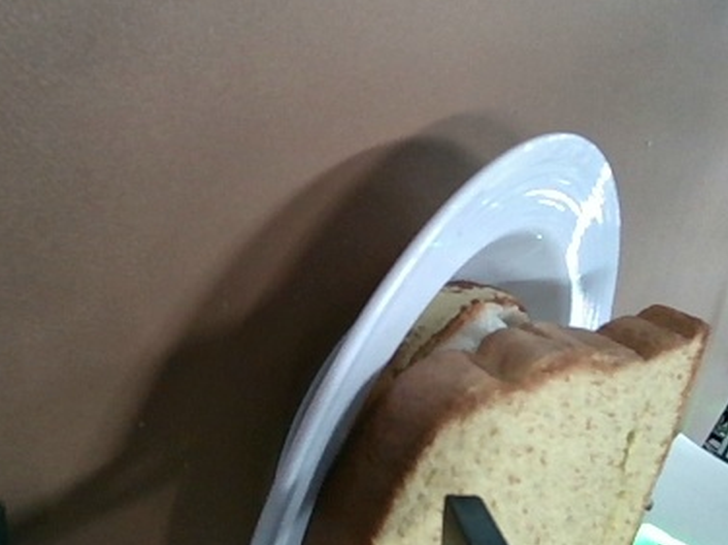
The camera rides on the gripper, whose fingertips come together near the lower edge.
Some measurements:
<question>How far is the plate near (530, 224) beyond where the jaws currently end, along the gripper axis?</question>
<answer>The approach-axis offset between the TCP and the plate near (530, 224) is 6.4 cm.</answer>
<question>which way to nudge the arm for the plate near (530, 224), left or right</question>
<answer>To center on the plate near (530, 224), the arm must translate right.</answer>
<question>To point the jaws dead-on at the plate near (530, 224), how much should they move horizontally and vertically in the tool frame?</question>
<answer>In the tool frame, pointing the fingers straight at the plate near (530, 224) calls for a shift of 8.8 cm right and 6.5 cm up.</answer>
